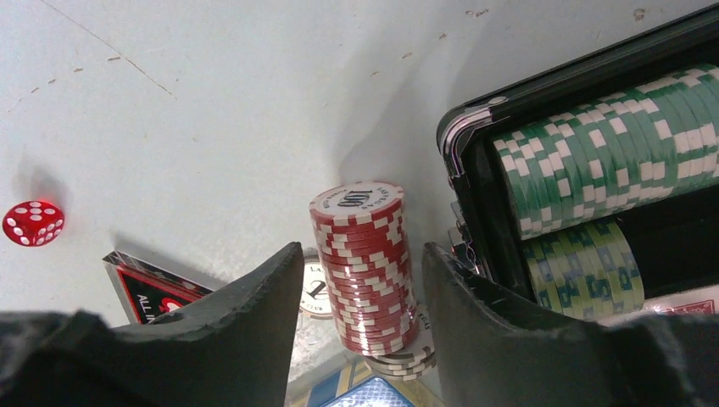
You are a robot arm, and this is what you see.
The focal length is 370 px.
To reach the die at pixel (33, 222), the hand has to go left.
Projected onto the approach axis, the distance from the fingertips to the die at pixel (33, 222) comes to 2.8 cm.
